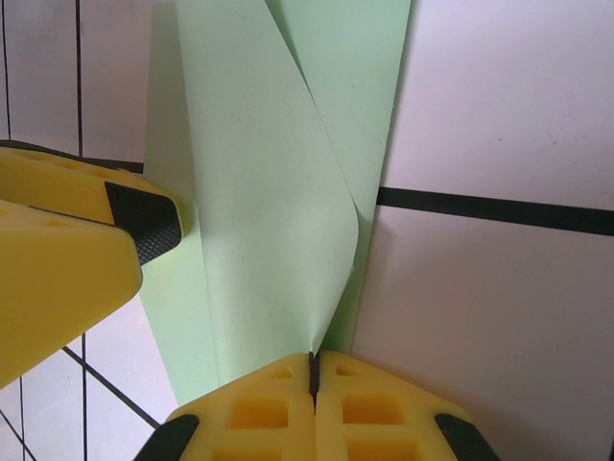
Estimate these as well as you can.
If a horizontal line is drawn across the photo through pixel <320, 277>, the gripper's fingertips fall below it.
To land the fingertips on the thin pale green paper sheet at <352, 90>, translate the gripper 0.008 m to the right, 0.063 m up and 0.022 m forward.
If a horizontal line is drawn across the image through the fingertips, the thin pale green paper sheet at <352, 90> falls above it.
